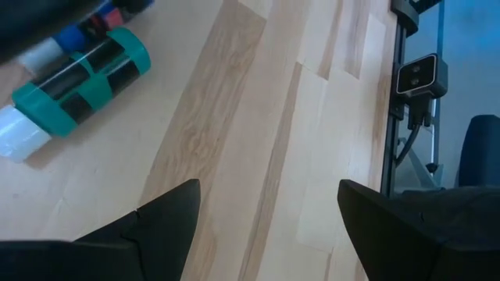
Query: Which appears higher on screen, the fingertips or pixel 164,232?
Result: The fingertips are higher in the shot.
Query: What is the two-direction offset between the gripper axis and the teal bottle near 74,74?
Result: Move 11.4 cm to the left and 4.3 cm up.
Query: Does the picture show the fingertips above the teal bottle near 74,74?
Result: No.
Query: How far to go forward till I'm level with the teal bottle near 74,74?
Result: The teal bottle near 74,74 is 5.5 cm ahead.
